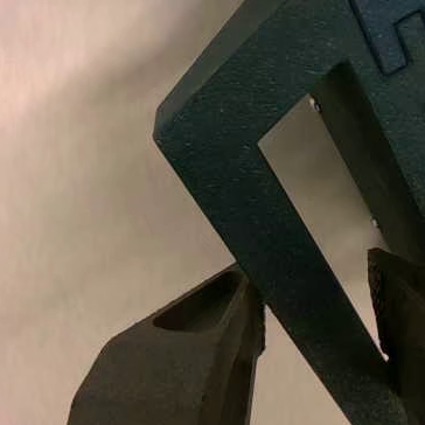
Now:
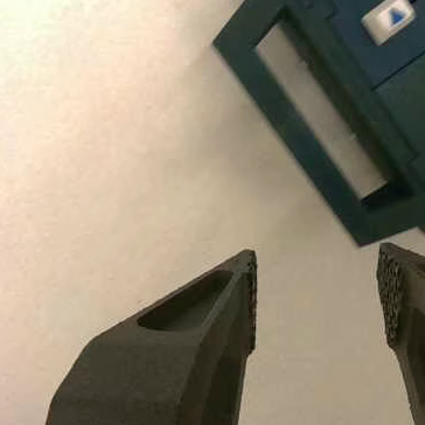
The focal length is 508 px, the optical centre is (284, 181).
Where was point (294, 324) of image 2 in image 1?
[316, 414]
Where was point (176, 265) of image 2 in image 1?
hidden
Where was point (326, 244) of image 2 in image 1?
hidden
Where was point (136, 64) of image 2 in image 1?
out of view
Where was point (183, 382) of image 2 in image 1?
on the gripper
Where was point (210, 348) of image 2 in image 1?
on the gripper
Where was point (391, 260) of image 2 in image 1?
on the gripper
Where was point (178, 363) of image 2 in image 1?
on the gripper
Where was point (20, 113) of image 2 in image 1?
out of view
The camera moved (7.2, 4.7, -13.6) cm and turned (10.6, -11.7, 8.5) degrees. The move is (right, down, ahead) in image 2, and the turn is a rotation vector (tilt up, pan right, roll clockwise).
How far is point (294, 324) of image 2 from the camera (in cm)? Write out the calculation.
In image 1: (316, 414)
Lens distortion: small
Corrected for the turn = (316, 414) rotated by (-10.6, 11.7, -8.5) degrees = (481, 537)
Disparity in y = 537 − 324 = 213 px
Pixels from centre = 537 − 181 = 356 px
Depth = (focal length × move down − pixels from centre × move ahead) / disparity = (508 × 4.7 − 356 × (-13.6)) / 213 = (2387.6 − (-4841.6)) / 213 = 7229.2 / 213 = 33.9 cm
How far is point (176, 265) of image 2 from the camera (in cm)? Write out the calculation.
In image 1: hidden, so can't triangulate
Estimated depth ≈ 32.7 cm
